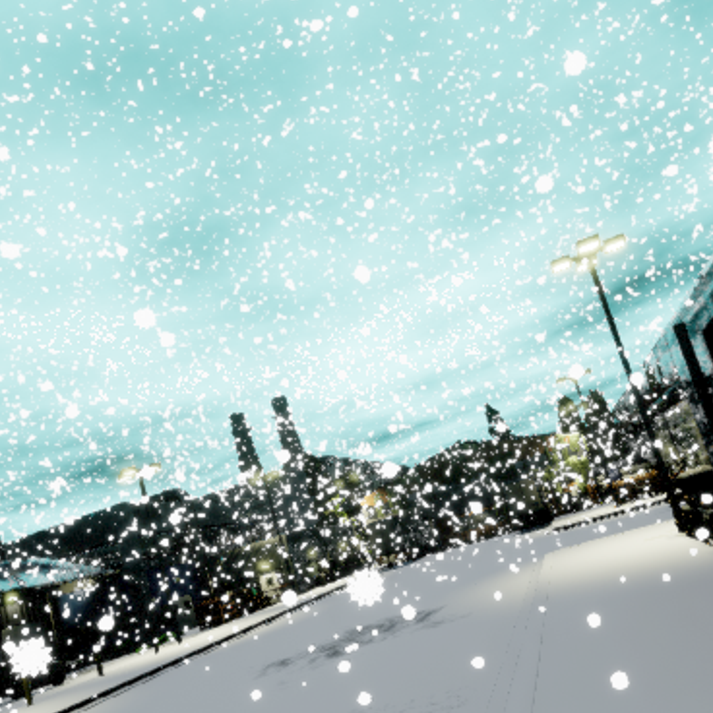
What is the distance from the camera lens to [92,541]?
1724 inches

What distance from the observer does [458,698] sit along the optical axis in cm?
876

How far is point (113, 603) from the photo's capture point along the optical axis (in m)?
42.2

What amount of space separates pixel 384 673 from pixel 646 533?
1351cm

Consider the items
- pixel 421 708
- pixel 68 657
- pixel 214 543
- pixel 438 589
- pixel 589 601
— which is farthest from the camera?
pixel 214 543

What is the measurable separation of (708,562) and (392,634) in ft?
27.4

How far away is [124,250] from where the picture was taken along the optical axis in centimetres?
920

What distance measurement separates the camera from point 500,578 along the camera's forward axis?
22480mm

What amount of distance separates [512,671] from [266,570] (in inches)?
1631

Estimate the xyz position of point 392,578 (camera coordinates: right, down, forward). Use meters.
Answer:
(2.41, 14.93, 39.28)

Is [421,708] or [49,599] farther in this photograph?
[49,599]

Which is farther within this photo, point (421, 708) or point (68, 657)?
point (68, 657)

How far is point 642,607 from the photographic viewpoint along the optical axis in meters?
10.3

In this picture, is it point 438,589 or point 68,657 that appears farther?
point 68,657

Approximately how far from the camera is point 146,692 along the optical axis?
18.8 metres

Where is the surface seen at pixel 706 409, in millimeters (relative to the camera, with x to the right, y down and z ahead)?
(6774, 1119, 11912)

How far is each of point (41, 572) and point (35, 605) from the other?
4.73 metres

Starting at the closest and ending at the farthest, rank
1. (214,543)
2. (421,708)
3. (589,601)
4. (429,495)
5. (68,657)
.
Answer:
1. (421,708)
2. (589,601)
3. (68,657)
4. (214,543)
5. (429,495)

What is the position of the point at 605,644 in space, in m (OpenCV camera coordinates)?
(3.71, 4.29, 8.56)

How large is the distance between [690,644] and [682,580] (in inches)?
184

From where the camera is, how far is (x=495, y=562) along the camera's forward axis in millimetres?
29499

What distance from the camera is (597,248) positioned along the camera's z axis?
21918 mm

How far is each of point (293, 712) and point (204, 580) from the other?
131 ft
